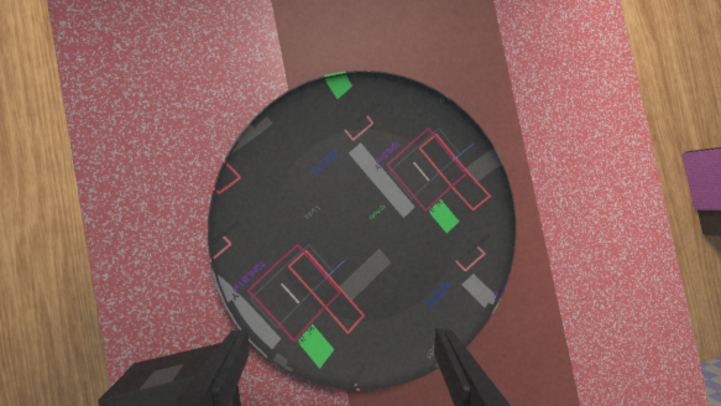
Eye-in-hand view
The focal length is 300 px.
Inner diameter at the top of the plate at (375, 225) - 0.247 m
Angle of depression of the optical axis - 78°
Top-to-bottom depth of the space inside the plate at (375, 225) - 0.019 m
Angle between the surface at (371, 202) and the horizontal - 0°
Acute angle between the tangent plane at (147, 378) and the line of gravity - 0°
